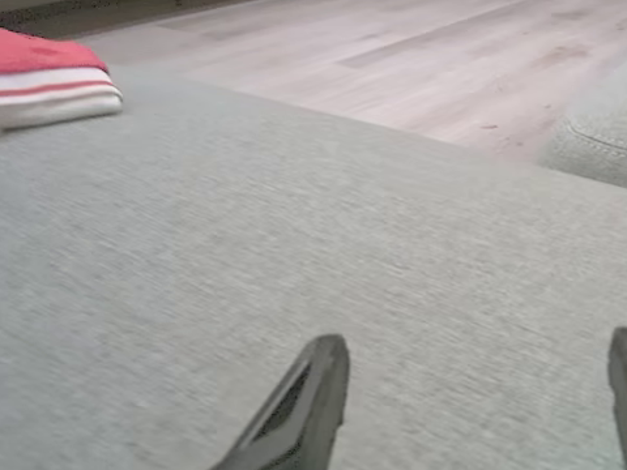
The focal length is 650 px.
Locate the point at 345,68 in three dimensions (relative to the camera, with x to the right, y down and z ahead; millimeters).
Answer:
(91, -439, 1790)

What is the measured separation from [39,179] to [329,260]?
14.1 centimetres

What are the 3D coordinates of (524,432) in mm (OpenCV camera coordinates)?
(46, 44, 133)

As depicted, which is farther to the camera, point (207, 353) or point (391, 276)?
point (391, 276)

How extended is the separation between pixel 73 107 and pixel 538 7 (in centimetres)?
238.6

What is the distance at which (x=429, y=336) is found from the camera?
0.169 meters

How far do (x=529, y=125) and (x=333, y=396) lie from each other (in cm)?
136.3

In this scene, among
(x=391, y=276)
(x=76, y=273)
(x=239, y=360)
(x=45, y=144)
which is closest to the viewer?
(x=239, y=360)

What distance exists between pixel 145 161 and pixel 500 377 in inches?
7.90

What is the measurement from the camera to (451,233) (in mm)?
223

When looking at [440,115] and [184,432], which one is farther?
[440,115]

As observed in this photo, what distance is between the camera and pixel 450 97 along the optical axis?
154.0 cm

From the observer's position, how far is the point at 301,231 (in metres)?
0.230

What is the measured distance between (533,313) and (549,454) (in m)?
0.053

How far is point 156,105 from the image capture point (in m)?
0.393

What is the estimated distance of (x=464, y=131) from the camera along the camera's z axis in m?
1.353

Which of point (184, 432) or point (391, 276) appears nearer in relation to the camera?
point (184, 432)

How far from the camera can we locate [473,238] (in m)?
0.219

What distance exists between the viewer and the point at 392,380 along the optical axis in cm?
15.5

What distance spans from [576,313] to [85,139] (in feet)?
0.824

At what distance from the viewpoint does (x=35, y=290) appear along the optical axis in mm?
212

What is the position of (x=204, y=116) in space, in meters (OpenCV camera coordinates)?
(-0.054, -0.061, 0.368)

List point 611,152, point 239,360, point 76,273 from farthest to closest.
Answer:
point 611,152
point 76,273
point 239,360
